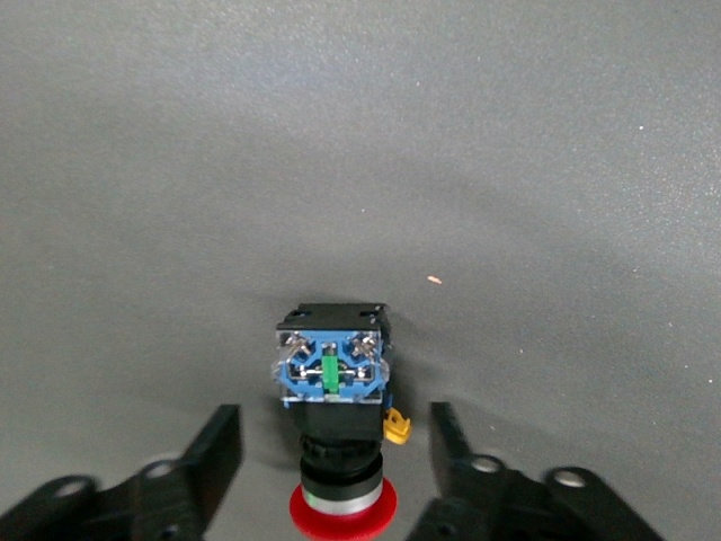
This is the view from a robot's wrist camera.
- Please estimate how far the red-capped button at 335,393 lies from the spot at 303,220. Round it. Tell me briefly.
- 6 centimetres or so.
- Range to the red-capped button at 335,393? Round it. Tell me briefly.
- I'd say 13 centimetres.
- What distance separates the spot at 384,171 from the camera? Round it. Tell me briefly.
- Somewhere near 15 centimetres.
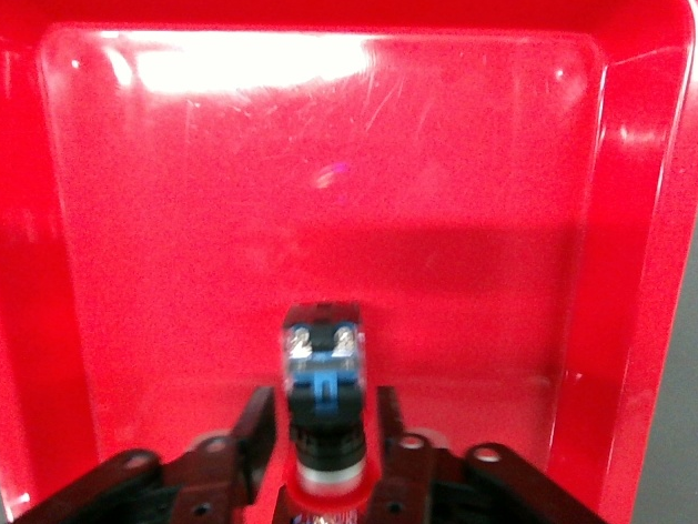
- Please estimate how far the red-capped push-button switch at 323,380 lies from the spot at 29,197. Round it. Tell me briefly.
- 14 centimetres or so.
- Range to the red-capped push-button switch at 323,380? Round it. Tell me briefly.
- I'd say 14 centimetres.
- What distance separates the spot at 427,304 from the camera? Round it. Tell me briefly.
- Somewhere near 19 centimetres.
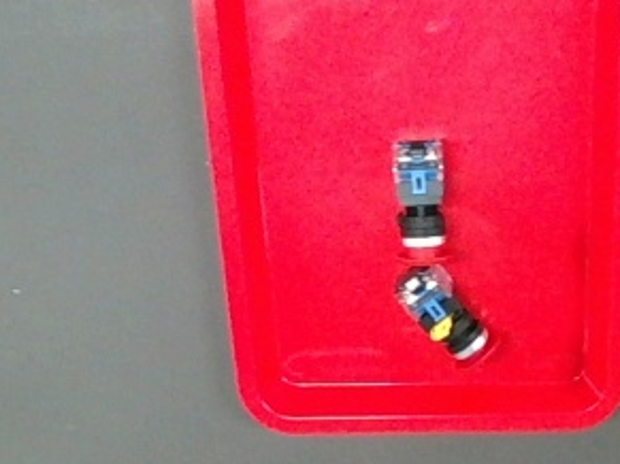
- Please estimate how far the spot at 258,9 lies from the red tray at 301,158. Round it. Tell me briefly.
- 10 centimetres or so.
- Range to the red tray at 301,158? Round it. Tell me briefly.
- I'd say 55 centimetres.
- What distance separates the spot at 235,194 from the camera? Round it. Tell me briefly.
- Somewhere near 54 centimetres.
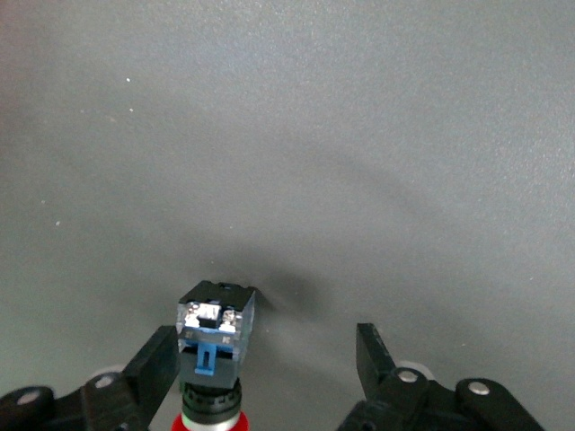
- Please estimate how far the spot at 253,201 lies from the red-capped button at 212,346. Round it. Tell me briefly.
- 7 centimetres or so.
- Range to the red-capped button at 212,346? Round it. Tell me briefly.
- I'd say 15 centimetres.
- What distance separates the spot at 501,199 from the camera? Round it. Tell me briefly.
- Somewhere near 16 centimetres.
